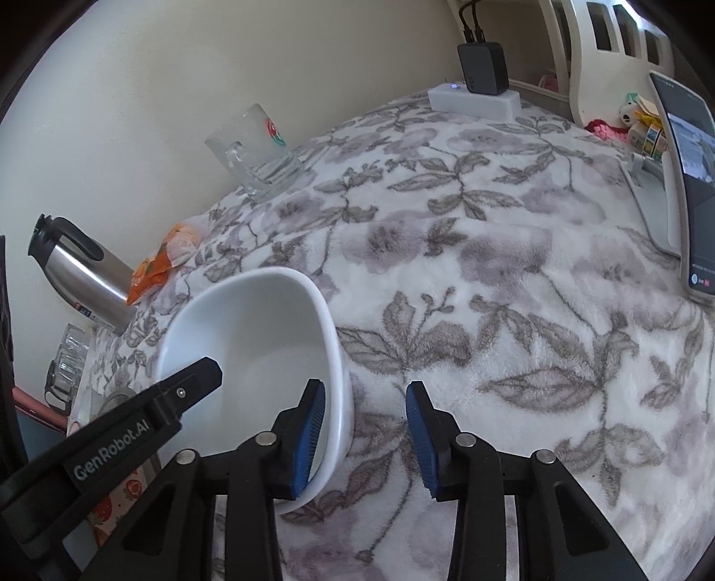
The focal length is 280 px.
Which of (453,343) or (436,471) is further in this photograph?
(453,343)

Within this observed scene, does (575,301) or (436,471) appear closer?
(436,471)

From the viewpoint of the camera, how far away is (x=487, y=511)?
4.7 centimetres

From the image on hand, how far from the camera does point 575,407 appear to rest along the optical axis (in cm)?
9.5

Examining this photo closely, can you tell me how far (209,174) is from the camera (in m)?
0.39

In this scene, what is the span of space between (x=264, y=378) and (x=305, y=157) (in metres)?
0.31

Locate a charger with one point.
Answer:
[483,69]

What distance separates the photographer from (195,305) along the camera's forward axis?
13.7 cm

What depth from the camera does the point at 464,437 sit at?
0.07 m

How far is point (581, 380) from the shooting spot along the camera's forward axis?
3.90 inches

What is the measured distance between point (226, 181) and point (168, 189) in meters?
0.12

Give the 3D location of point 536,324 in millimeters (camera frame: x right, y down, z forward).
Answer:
(90, 5, 121)

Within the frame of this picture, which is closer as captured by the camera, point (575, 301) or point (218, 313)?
point (575, 301)

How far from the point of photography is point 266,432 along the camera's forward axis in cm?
7.7

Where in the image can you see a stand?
(657, 205)

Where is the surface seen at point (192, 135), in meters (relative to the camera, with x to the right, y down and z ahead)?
(-0.285, -0.302, 0.321)

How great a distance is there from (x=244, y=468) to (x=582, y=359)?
0.15m

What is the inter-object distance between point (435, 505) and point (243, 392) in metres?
0.13

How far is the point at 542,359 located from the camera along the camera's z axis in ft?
0.37
